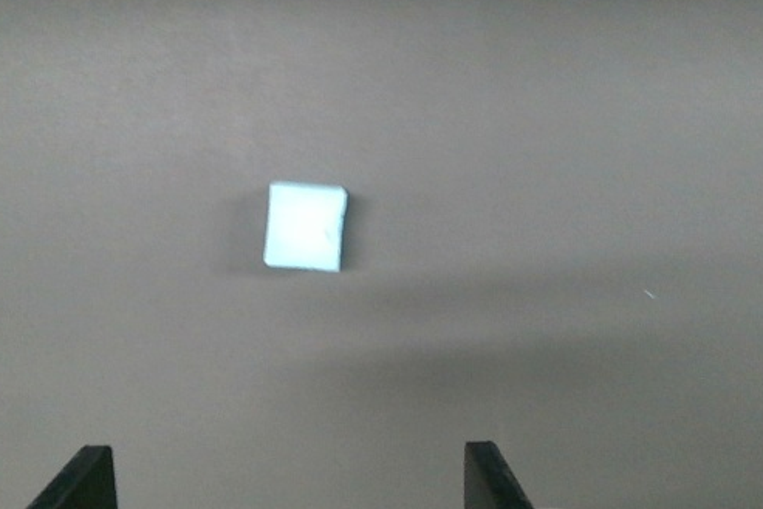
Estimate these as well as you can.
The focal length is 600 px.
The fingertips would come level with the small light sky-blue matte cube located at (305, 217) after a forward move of 12.3 in.
